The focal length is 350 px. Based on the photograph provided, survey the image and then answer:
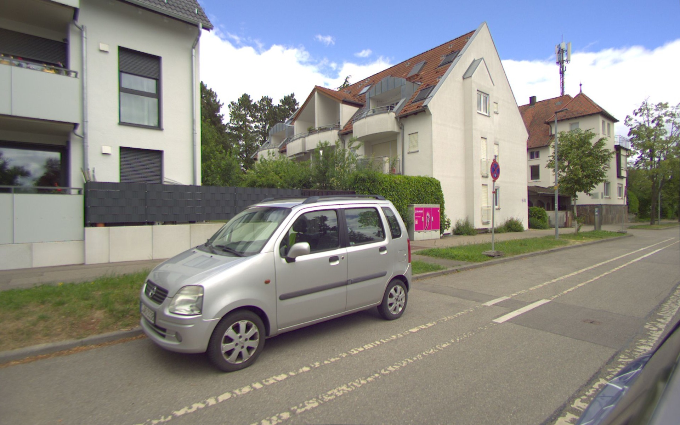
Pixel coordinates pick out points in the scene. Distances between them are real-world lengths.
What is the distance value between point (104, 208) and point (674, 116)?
46559 millimetres

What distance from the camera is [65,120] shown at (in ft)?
28.3

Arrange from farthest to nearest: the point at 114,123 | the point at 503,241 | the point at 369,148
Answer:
the point at 369,148, the point at 503,241, the point at 114,123

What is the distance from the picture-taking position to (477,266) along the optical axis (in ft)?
30.6

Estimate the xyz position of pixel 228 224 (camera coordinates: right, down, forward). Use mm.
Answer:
(-1346, 199, 4446)

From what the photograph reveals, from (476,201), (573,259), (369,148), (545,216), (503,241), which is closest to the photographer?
(573,259)

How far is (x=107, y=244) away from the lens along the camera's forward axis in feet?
29.3

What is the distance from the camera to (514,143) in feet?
79.1

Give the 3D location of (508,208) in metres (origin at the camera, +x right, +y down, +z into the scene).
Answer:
(11.46, 0.03, 23.29)

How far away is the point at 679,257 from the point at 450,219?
8093 mm

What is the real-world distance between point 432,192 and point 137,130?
12722mm

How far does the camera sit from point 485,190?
2064 cm

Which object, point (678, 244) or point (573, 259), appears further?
point (678, 244)

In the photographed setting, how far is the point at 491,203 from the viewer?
20771 mm

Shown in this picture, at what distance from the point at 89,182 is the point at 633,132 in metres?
43.5

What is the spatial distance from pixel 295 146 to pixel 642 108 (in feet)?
115

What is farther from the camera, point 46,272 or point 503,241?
point 503,241

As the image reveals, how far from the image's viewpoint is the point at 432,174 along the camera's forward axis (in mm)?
18378

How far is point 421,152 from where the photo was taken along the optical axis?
18922 mm

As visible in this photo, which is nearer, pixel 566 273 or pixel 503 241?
pixel 566 273

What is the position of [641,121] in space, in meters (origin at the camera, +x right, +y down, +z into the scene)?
(28.90, -7.92, 33.19)

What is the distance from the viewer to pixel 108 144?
9940 millimetres

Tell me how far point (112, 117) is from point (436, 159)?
14.4 m
